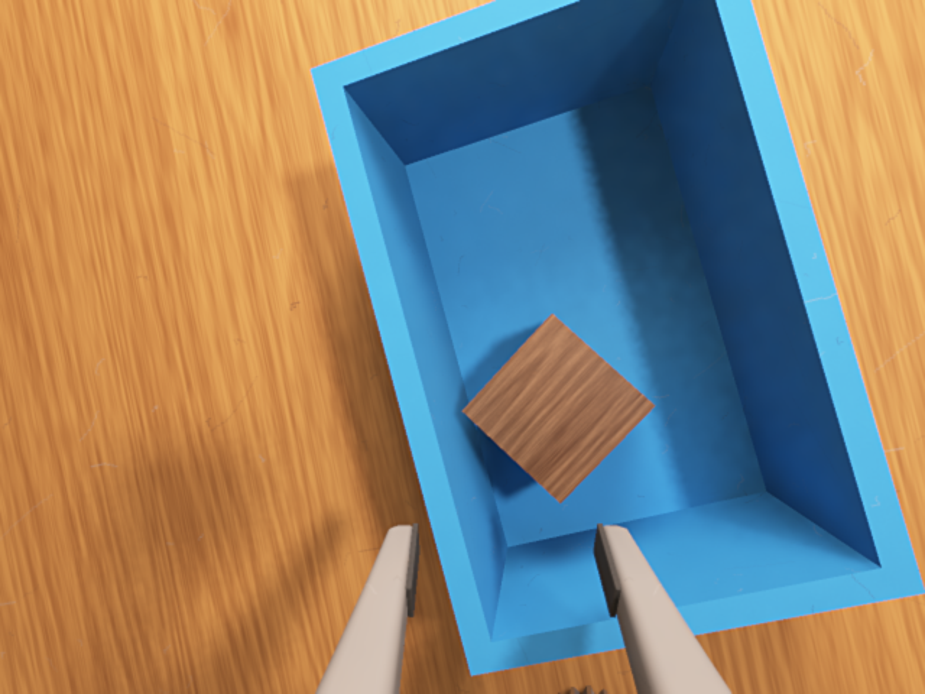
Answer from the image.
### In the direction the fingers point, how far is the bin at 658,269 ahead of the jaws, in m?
0.102

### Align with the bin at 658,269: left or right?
right

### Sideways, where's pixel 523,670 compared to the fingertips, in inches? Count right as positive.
0.5

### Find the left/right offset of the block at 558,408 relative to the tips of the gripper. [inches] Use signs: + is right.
0.8

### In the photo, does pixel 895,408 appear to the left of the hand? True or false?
false

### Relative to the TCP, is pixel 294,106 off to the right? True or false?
false

